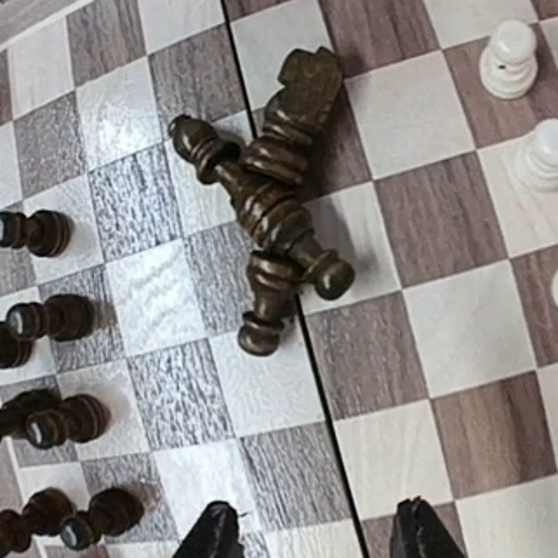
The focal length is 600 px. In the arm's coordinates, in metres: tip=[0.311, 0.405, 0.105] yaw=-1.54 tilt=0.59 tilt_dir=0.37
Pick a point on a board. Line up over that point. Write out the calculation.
Board: at (425, 385)
Going straight down, the gripper lands at: (368, 438)
Gap right in the picture: about 0.015 m
Gap up in the picture: about 0.015 m
Picture right, in the arm's axes = (cos(yaw), sin(yaw)) = (cos(-1.54), sin(-1.54)) = (0.031, -1.000)
Picture up, in the arm's axes = (-sin(yaw), cos(yaw)) = (1.000, 0.031)
Move = gap right * picture right + gap up * picture up = 0.015 * (0.031, -1.000) + 0.015 * (1.000, 0.031) = (0.015, -0.015) m
Goal = tip + move = (0.311, 0.405) + (0.015, -0.015) = (0.326, 0.390) m
Length of the move = sqrt(0.015^2 + (-0.015)^2) = 0.021 m
Lined up to begin with (within 0.02 m)? 0.021 >= 0.02, so no
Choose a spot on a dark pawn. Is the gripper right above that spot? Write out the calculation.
Dark pawn: at (42, 232)
Going straight down, the gripper lands at: (368, 438)
Gap right in the picture: about -0.101 m
Gap up in the picture: about 0.058 m
Picture right, in the arm's axes = (cos(yaw), sin(yaw)) = (cos(-1.54), sin(-1.54)) = (0.031, -1.000)
Picture up, in the arm's axes = (-sin(yaw), cos(yaw)) = (1.000, 0.031)
Move = gap right * picture right + gap up * picture up = -0.101 * (0.031, -1.000) + 0.058 * (1.000, 0.031) = (0.055, 0.103) m
Goal = tip + move = (0.311, 0.405) + (0.055, 0.103) = (0.366, 0.508) m
Length of the move = sqrt(0.055^2 + 0.103^2) = 0.117 m
Lined up (within 0.02 m)? 0.117 >= 0.02, so no
